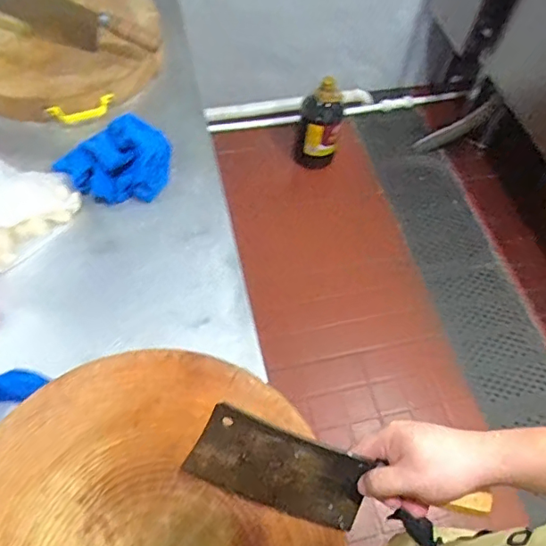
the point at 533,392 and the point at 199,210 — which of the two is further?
the point at 533,392

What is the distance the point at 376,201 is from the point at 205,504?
1.58m

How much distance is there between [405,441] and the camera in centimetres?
43.8

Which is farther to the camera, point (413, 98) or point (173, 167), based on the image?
point (413, 98)

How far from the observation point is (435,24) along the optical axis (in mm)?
1797

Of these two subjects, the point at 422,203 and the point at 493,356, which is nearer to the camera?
the point at 493,356

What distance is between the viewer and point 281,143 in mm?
1908

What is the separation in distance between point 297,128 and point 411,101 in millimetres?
770

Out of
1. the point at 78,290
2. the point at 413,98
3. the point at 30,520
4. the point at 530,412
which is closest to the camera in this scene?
the point at 30,520

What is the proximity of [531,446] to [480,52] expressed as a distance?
5.853 ft

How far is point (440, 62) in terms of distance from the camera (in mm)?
2039

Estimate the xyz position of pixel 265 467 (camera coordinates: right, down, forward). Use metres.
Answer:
(-0.007, 0.184, 0.491)

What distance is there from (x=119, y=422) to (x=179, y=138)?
0.53m

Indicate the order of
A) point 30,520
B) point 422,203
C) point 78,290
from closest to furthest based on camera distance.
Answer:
point 30,520, point 78,290, point 422,203

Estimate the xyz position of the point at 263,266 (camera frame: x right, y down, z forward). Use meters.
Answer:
(-0.034, -0.025, 1.918)

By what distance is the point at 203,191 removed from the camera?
0.84 m

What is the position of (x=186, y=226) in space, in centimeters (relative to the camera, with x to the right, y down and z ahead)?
(-13.4, -7.3, 80.9)

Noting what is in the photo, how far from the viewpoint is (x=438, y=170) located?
204.0cm

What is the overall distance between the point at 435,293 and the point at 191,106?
123.5 cm

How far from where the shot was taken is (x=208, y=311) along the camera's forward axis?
0.75m

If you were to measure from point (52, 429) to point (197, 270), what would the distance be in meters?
0.30

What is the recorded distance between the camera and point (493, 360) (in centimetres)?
176.5

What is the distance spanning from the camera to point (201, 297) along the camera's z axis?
29.88 inches
